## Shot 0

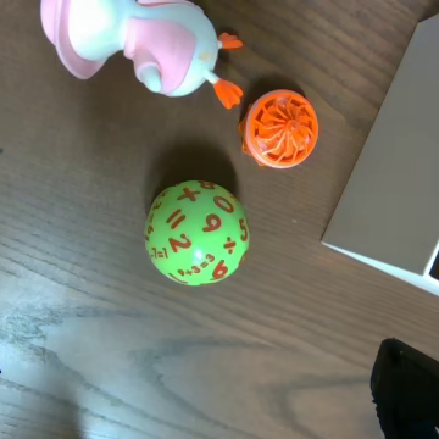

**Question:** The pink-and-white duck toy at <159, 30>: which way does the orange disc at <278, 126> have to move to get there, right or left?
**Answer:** left

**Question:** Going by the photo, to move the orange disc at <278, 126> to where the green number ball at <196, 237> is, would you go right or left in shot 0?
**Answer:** left

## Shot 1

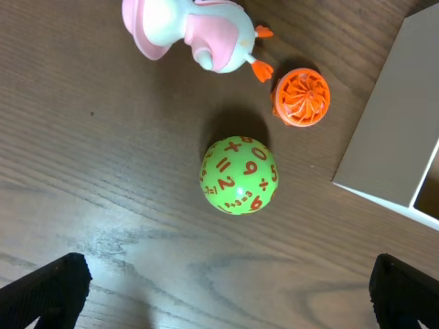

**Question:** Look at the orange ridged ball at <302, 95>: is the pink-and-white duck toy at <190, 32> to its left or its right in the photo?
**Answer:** left

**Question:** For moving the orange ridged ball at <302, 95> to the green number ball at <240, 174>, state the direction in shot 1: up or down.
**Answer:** down

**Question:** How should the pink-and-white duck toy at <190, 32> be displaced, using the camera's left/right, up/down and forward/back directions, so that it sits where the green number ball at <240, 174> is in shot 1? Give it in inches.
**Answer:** 1.5 to the right, 4.2 down, 0.1 back

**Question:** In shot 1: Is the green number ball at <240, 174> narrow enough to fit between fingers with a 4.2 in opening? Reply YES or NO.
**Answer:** YES

